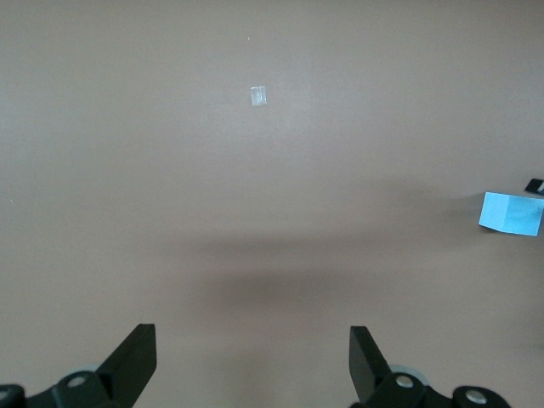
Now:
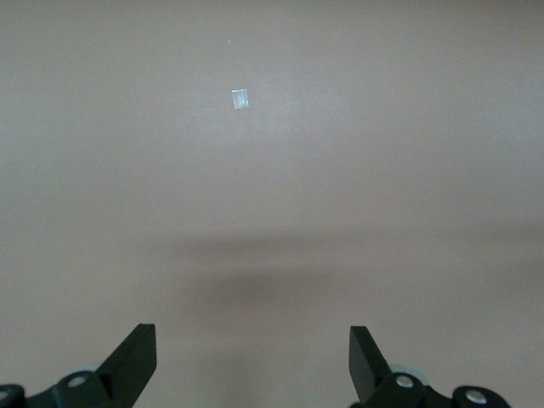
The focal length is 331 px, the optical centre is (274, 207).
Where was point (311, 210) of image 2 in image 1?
[327, 208]
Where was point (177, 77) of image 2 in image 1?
[196, 73]
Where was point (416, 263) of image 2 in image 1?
[433, 265]
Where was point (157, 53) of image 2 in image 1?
[177, 50]
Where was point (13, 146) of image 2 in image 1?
[35, 140]
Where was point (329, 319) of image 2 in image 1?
[343, 319]
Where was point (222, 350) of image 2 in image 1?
[234, 347]
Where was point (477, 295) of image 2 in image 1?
[495, 299]
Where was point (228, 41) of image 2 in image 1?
[247, 37]
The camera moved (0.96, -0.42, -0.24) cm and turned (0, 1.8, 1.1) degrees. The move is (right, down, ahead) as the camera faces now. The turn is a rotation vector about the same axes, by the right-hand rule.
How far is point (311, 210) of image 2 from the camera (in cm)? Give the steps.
Same point in image 1: (327, 208)
Lens distortion: small
Without the rotation = (327, 208) rotated by (0, -1.8, -1.1) degrees = (316, 207)
Shift in x = 316 − 311 = 5 px, too small to triangulate
Estimated depth ≈ 58.1 cm
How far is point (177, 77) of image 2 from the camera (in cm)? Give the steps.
Same point in image 1: (196, 73)
Lens distortion: small
Without the rotation = (196, 73) rotated by (0, -1.8, -1.1) degrees = (182, 74)
Shift in x = 182 − 177 = 5 px, too small to triangulate
Estimated depth ≈ 54.2 cm
